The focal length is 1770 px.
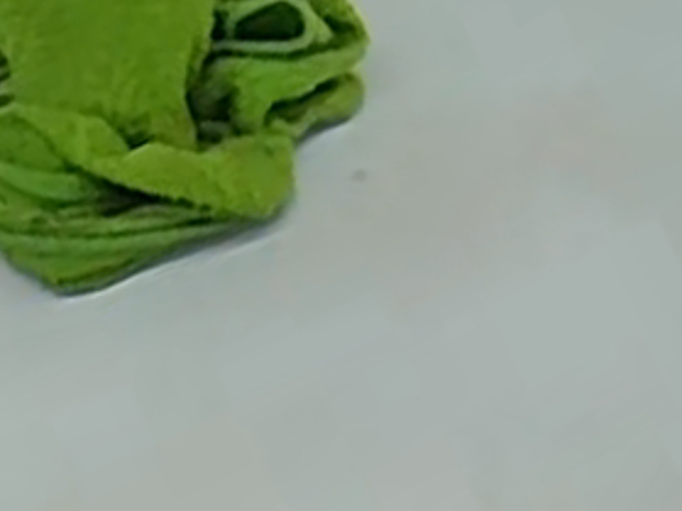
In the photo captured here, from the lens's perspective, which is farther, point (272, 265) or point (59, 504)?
point (272, 265)

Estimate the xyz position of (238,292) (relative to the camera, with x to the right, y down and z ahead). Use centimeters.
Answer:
(-2.4, 0.9, 41.8)

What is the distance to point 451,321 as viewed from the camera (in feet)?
1.371

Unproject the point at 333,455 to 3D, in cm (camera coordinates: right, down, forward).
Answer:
(-0.2, 4.4, 39.6)

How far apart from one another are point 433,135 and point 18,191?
110 millimetres

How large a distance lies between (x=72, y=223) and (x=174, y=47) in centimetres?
5.0

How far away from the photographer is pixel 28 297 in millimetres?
416

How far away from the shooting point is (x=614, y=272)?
0.428 m

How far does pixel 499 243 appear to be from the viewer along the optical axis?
1.421 feet

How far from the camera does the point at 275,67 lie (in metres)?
0.436

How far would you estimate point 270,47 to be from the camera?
436 mm

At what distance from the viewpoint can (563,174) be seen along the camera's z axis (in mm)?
449

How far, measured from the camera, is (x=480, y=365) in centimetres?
41.1

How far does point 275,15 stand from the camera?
0.435 meters

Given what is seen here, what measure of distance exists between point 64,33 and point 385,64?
0.296 ft

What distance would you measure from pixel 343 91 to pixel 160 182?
0.217 ft

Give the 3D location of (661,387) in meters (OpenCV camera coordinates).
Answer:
(0.071, 0.029, 0.409)

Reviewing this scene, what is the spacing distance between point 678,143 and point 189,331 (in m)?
0.134

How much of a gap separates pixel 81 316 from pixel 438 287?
85 mm
